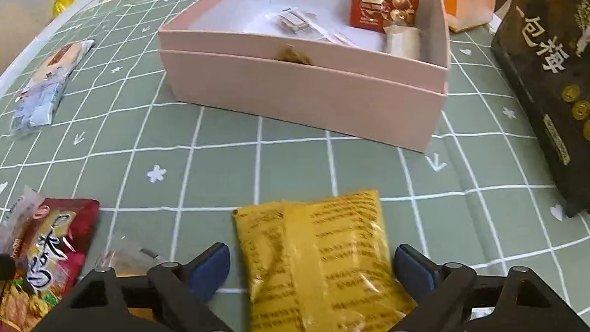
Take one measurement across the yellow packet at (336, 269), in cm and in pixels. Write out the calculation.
Real size ≈ 6.8 cm
Edges: (246, 283), (391, 261)
Size in pixels = √((391 − 246)² + (283 − 261)²) = 147 px
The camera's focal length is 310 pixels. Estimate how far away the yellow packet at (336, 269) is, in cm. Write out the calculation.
Distance = focal length × real size ÷ size in pixels = 310 × 6.8 ÷ 147 = 14.3 cm
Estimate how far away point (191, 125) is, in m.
0.21
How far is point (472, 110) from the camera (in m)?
0.22
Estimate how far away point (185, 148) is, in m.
0.20
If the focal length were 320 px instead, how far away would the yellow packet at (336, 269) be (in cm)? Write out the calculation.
Distance = focal length × real size ÷ size in pixels = 320 × 6.8 ÷ 147 = 14.8 cm
